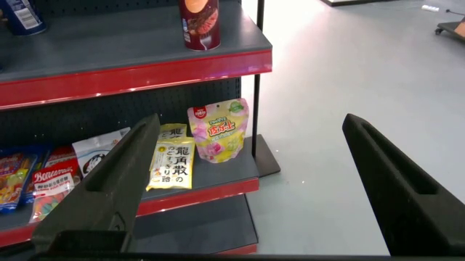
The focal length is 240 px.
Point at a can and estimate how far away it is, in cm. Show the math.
Pixel: (199, 10)
Edge pixels: (182, 25), (219, 24)
Span in pixels = sqrt((219 - 182)**2 + (25 - 24)**2) = 37 px
Real span ~ 6.2 cm
Depth = focal length * real span / span in pixels = 240 * 6.2 / 37 = 40.2 cm
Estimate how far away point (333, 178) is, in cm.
142.9
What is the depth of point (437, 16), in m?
3.122
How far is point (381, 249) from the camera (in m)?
1.140
